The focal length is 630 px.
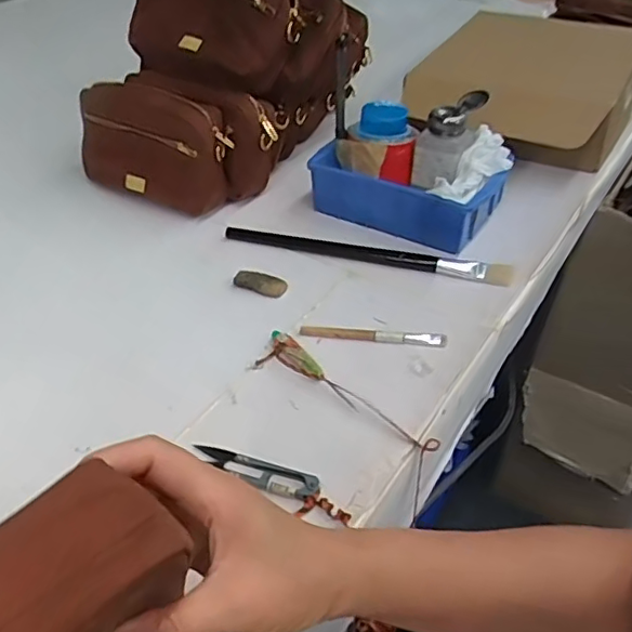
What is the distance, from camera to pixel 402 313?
59.2cm

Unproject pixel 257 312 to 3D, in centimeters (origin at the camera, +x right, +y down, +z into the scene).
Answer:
(-5.7, -0.4, 61.2)

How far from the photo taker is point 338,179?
0.699 m

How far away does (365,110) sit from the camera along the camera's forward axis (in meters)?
0.721

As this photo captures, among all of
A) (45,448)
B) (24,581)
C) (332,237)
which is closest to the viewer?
(24,581)

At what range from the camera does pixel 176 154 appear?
2.277 feet

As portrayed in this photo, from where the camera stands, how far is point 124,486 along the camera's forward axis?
0.234 m

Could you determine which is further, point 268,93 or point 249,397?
point 268,93

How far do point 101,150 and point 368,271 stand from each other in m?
0.359

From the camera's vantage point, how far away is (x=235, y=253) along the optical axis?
0.680 metres

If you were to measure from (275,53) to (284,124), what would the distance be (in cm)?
9.4

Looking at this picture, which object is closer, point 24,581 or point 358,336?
point 24,581

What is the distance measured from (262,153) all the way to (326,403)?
35.0 cm

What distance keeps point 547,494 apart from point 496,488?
0.089m

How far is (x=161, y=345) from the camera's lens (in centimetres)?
57.2

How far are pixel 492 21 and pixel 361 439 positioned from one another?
801mm

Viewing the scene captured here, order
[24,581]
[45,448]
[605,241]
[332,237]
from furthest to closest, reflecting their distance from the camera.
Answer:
[605,241] > [332,237] > [45,448] > [24,581]

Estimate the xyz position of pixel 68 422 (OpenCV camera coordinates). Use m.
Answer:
(-0.198, 0.086, 0.507)

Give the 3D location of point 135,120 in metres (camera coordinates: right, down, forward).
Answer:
(-0.202, -0.219, 0.709)

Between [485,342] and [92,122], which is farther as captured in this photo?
[92,122]

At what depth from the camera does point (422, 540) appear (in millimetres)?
345

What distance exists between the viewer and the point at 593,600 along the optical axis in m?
0.352

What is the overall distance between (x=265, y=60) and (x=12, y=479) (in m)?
0.496
